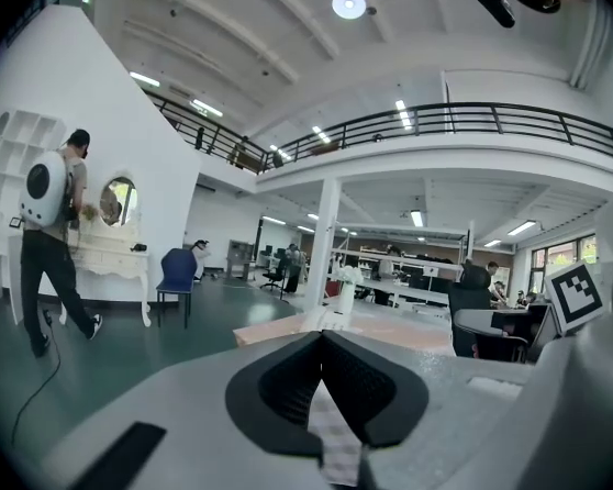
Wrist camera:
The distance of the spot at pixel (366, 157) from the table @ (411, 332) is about 2.41 meters.
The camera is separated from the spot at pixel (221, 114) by 5.25 meters.
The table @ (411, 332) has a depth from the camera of 0.63 meters.
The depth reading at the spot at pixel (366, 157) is 2.24 meters.
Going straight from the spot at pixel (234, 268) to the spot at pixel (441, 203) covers 5.74 meters.
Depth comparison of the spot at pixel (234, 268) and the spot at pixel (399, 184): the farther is the spot at pixel (234, 268).
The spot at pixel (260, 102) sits 4.87 meters from the camera.
